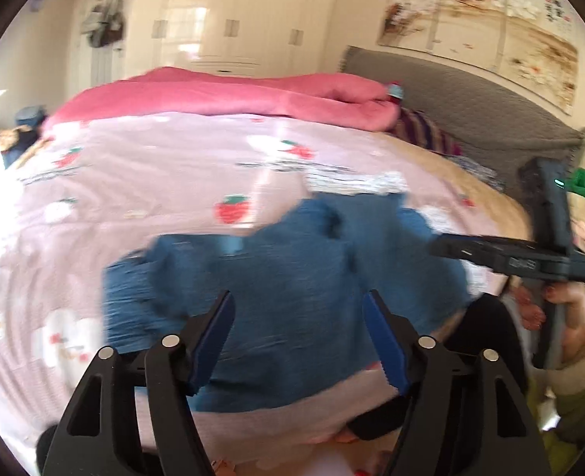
estimated depth of the grey headboard at pixel (471,105): 37.9 inches
3D distance between the pink strawberry-print bedspread at pixel (162,175) and the surface at (363,392): 16.8 inches
Euclidean distance the surface at (311,112) to the grey headboard at pixel (471,105): 42.4 inches
depth at the pink strawberry-print bedspread at pixel (162,175): 14.1 inches
